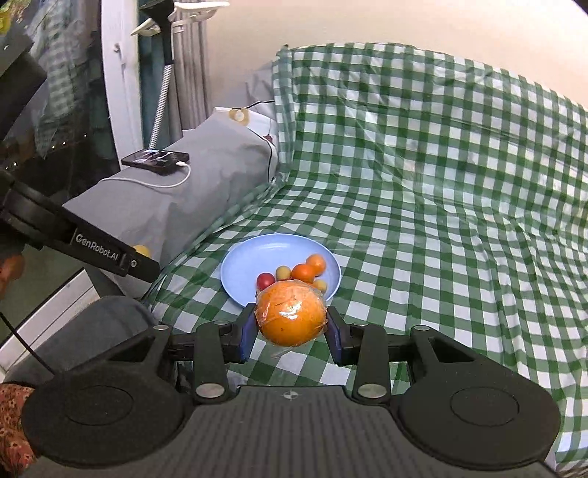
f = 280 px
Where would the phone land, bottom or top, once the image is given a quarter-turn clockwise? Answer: Top
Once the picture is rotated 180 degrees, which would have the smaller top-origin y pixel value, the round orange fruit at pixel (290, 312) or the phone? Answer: The round orange fruit
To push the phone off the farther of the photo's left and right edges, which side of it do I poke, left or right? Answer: Left
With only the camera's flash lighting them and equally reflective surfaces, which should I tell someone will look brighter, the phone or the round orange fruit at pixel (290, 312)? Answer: The round orange fruit
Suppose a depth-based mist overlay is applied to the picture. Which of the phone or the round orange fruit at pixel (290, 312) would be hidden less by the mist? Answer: The round orange fruit
